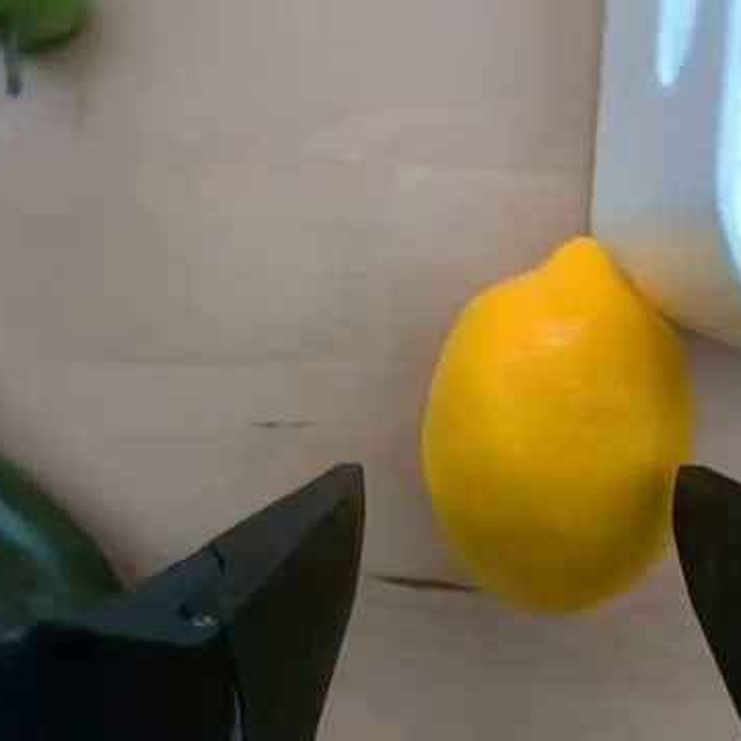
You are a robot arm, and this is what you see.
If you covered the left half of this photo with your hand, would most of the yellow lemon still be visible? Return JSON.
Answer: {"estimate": "yes"}
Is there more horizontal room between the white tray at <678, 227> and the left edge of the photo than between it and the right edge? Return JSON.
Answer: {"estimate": "yes"}
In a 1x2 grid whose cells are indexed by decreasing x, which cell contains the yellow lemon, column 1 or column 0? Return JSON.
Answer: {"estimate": "column 0"}
